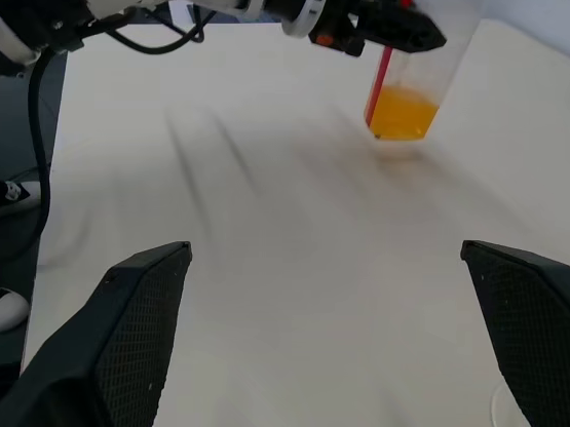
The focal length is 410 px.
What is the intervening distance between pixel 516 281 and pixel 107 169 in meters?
0.33

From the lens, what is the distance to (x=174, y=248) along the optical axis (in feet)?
0.32

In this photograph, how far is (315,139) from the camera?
1.331ft

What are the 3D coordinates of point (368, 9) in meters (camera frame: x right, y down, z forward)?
(0.057, -0.140, 0.277)

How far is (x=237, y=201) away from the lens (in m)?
0.33

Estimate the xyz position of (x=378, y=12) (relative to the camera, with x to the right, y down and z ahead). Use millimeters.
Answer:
(64, -139, 279)

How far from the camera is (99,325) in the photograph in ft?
0.20

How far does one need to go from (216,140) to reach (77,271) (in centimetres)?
17.8

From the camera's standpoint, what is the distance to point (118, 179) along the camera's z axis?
33.7 cm

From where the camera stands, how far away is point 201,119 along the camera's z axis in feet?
1.36

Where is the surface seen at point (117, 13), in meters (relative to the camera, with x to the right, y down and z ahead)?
(-0.103, -0.122, 0.247)

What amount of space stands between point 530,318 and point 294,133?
0.35 meters

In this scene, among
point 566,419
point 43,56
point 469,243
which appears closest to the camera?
point 566,419

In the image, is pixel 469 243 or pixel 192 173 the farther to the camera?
pixel 192 173

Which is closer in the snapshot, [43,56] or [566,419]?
[566,419]

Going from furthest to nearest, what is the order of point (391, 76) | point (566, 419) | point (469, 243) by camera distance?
point (391, 76), point (469, 243), point (566, 419)

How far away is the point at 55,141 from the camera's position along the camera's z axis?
0.37 m

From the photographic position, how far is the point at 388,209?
1.114ft

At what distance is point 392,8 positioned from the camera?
11.02 inches

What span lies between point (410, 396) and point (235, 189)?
20.3 centimetres

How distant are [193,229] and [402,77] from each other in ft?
0.68

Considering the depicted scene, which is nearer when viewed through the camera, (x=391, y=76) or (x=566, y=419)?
(x=566, y=419)

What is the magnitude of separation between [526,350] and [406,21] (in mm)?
266
